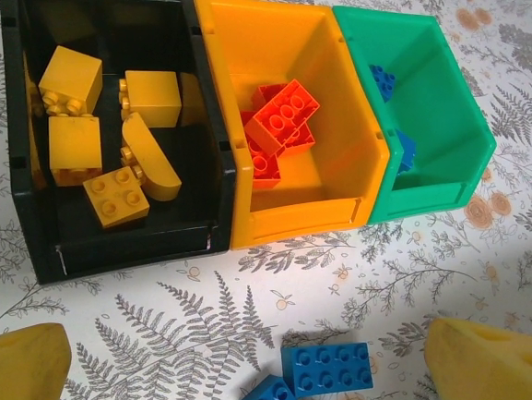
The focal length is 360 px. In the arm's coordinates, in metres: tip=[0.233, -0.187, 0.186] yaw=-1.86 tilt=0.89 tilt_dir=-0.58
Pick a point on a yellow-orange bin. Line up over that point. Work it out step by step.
Yellow-orange bin: at (260, 42)
Where the gripper would land: (161, 346)
Error right in the picture ≈ 0.058 m
Error up in the picture ≈ 0.239 m
Picture right, in the arm's axes = (cos(yaw), sin(yaw)) = (cos(-1.86), sin(-1.86)) = (-0.285, -0.958)
Picture up, in the arm's axes = (-sin(yaw), cos(yaw)) = (0.958, -0.285)
Move = error right × picture right + error up × picture up = 0.058 × (-0.285, -0.958) + 0.239 × (0.958, -0.285) = (0.212, -0.124) m
Target = tip + move = (0.233, -0.187) + (0.212, -0.124) = (0.445, -0.311) m
Distance to move = √(0.212² + (-0.124)²) = 0.246 m
Lined up before the move (within 0.02 m)? 0.246 ≥ 0.02, so no
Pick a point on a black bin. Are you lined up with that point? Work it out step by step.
Black bin: at (133, 29)
Where the gripper would land: (161, 346)
Error right in the picture ≈ -0.044 m
Error up in the picture ≈ 0.213 m
Picture right, in the arm's axes = (cos(yaw), sin(yaw)) = (cos(-1.86), sin(-1.86)) = (-0.285, -0.958)
Picture up, in the arm's axes = (-sin(yaw), cos(yaw)) = (0.958, -0.285)
Move = error right × picture right + error up × picture up = -0.044 × (-0.285, -0.958) + 0.213 × (0.958, -0.285) = (0.217, -0.019) m
Target = tip + move = (0.233, -0.187) + (0.217, -0.019) = (0.450, -0.206) m
Distance to move = √(0.217² + (-0.019)²) = 0.218 m
Lined up (within 0.02 m)? 0.218 ≥ 0.02, so no
